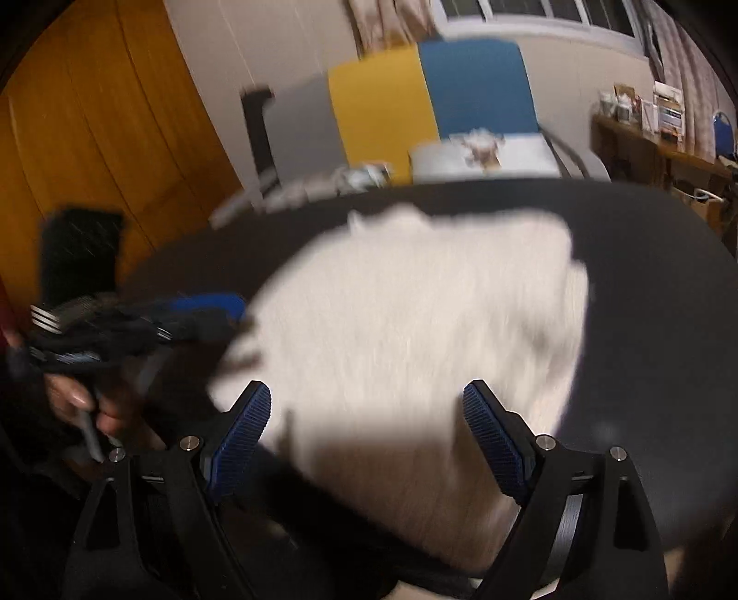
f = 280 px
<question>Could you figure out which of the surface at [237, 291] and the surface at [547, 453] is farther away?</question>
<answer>It would be the surface at [237, 291].</answer>
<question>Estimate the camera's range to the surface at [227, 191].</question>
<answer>It's roughly 156 centimetres from the lens.</answer>
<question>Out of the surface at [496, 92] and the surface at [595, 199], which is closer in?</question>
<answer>That's the surface at [595, 199].</answer>
